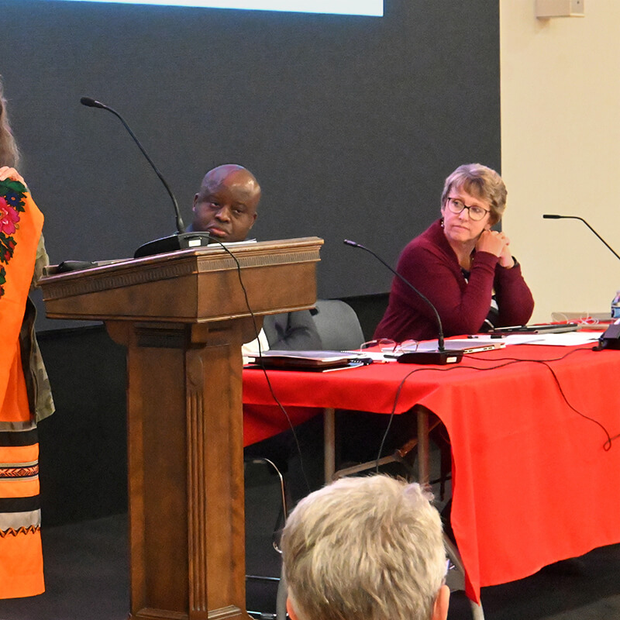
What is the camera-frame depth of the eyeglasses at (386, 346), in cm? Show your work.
Opposite edges: (361, 345), (417, 345)
Real size parallel to the image plane: about 17.8 cm
Size in the image = 417 - 361 = 56 px
Focal length: about 2170 px
Depth = focal length * real size / size in the image = 2170 * 17.8 / 56 = 689.8 cm
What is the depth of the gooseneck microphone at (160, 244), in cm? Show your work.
Opposite edges: (82, 96), (195, 247)
Real size parallel to the image plane: about 39.8 cm
Size in the image = sqrt((195 - 82)^2 + (247 - 96)^2) = 189 px
Depth = focal length * real size / size in the image = 2170 * 39.8 / 189 = 457.0 cm
